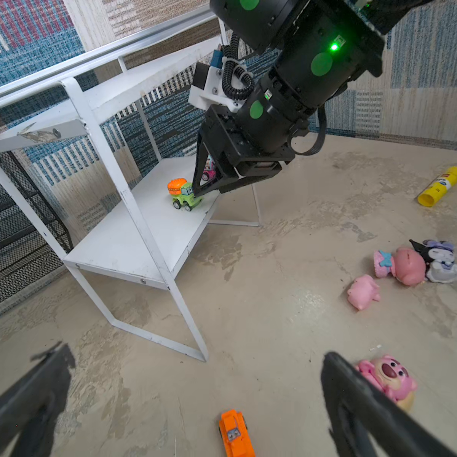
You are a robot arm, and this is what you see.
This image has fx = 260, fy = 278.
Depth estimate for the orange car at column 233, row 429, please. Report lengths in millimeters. Approx. 280 mm
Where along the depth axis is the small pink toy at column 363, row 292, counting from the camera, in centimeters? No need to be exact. Approx. 35 cm
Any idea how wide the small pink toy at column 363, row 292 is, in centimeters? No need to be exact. Approx. 4 cm
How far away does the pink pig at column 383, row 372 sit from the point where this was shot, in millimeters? Approx. 266 mm
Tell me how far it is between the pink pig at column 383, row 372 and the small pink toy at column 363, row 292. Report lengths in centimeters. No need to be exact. Approx. 10 cm
